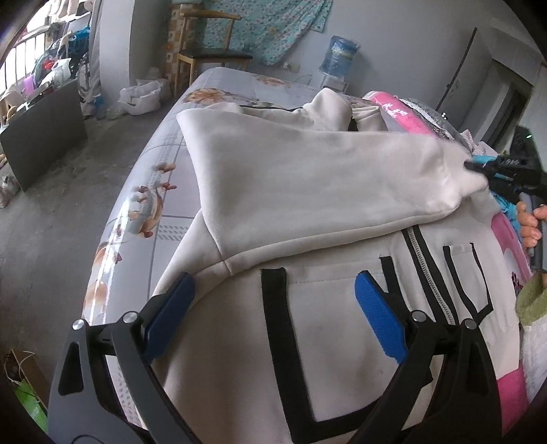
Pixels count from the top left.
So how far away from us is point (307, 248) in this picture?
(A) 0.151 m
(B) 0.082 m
(A)

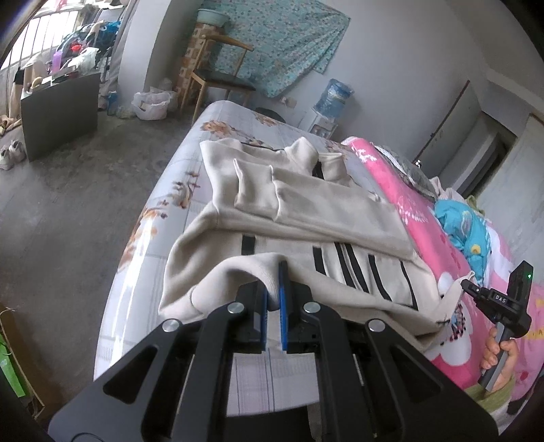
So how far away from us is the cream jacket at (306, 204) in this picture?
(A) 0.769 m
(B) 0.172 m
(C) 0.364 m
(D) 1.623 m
(C)

